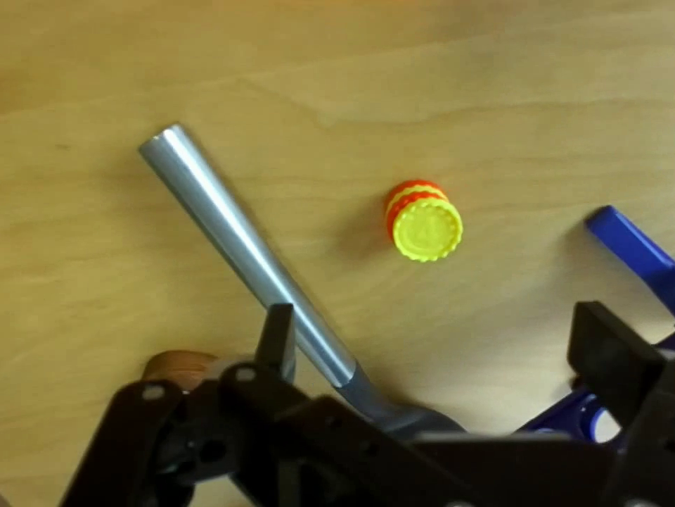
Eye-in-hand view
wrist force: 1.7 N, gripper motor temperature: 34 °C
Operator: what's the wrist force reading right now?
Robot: 1.7 N
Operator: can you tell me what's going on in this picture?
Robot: a black gripper is reaching over a light wooden surface with a few things on it. there's a long silver handle lying diagonally, a small red and yellow stack, and a blue object off to the right. something brown and rounded is partly hidden behind the gripper on the left.
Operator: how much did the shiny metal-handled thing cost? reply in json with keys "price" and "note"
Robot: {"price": null, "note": "can't tell the price from a photo"}
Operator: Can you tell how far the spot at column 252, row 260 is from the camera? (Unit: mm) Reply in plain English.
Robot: Its depth is about 246 mm.
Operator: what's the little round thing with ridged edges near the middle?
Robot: a small stack of ridged discs
